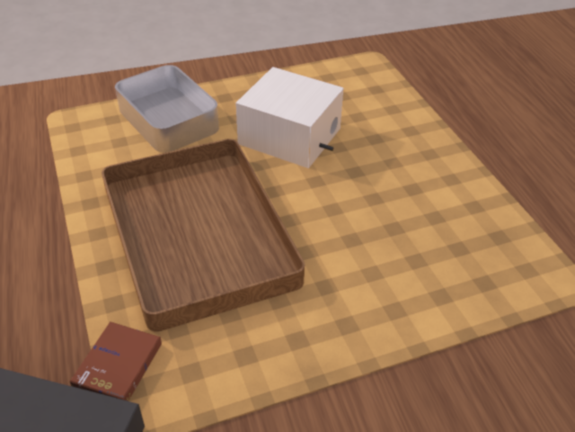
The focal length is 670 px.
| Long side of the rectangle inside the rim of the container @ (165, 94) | 3.8 inches |
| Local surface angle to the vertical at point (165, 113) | 90° |
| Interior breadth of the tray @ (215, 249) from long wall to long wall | 4.9 inches |
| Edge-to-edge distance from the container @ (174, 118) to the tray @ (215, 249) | 1.0 inches |
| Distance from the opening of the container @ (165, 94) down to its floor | 1.1 inches |
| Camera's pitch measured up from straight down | 46° |
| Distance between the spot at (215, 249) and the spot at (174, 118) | 7.6 inches |
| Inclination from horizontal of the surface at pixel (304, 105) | 0° |
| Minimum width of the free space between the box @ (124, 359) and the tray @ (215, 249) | 0.3 inches |
